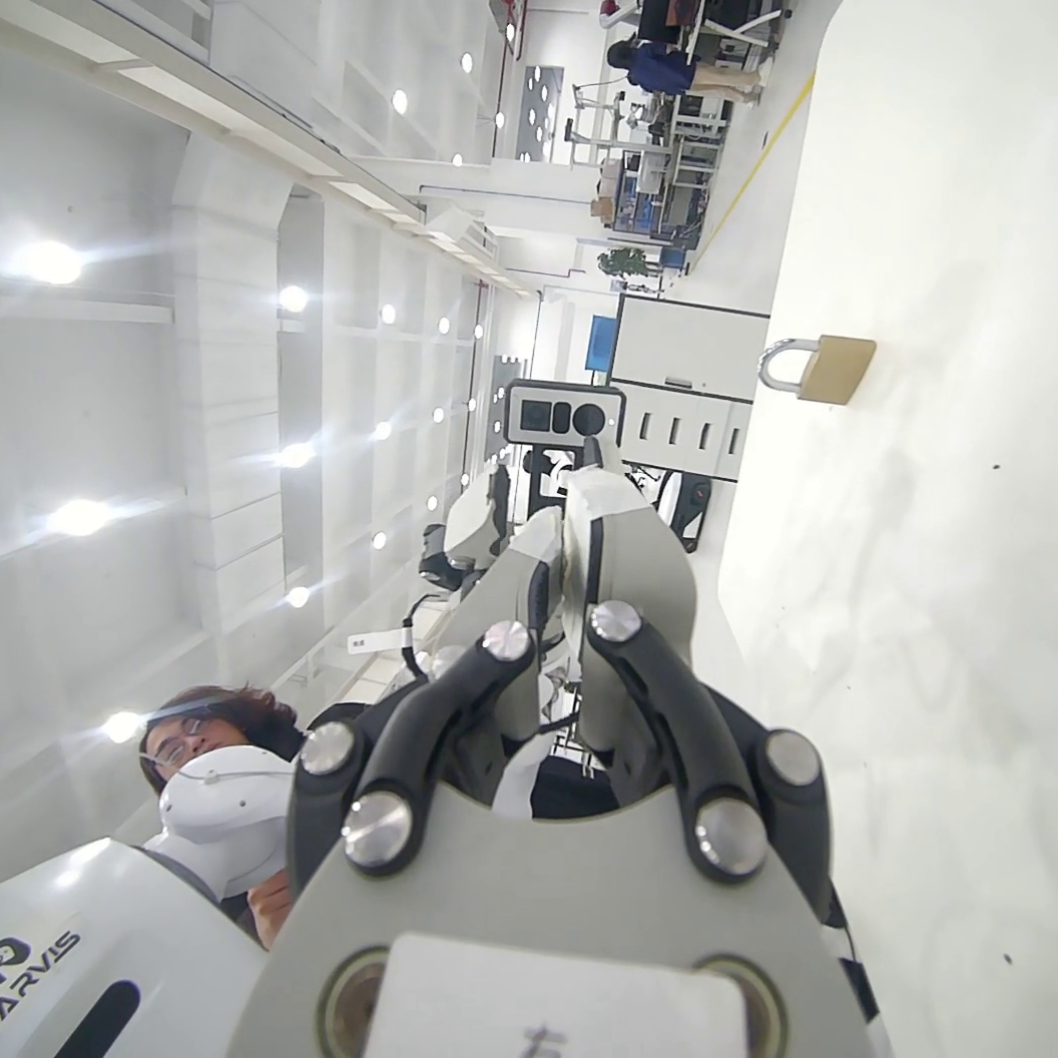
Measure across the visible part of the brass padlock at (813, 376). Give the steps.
True size ≈ 3.7 cm
Edges: (811, 400), (819, 338)
Size in the image = √((819 − 811)² + (400 − 338)²) = 63 px
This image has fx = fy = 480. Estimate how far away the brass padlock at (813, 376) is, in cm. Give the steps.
Distance from the camera = focal length × true size ÷ size in the image = 480 × 3.7 ÷ 63 = 28.2 cm
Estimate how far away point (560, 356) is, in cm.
577.9
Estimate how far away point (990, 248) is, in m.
0.183
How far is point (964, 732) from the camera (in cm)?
16.5
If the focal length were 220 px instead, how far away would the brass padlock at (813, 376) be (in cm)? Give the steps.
Distance from the camera = focal length × true size ÷ size in the image = 220 × 3.7 ÷ 63 = 12.9 cm
